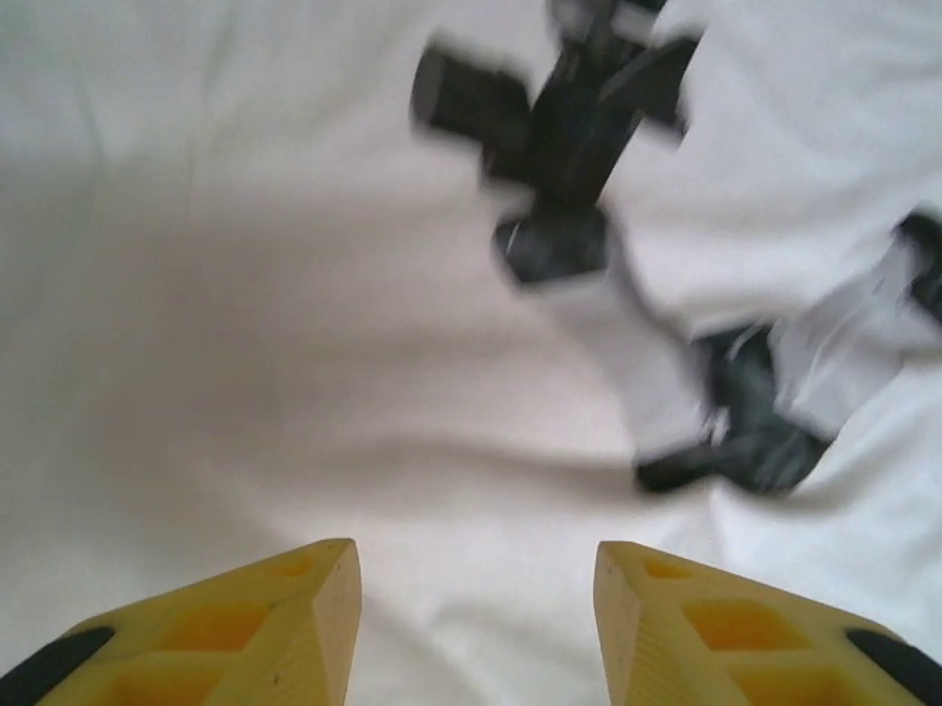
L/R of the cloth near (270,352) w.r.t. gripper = Left.
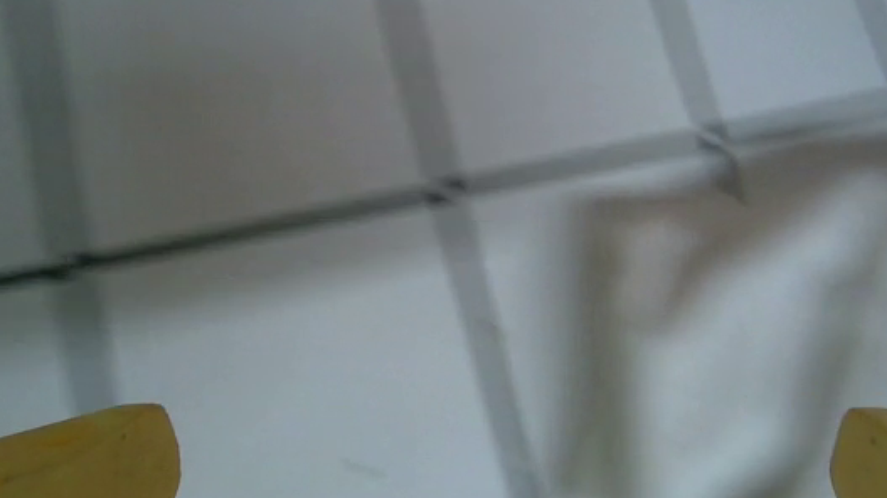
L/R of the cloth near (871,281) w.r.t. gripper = Right.
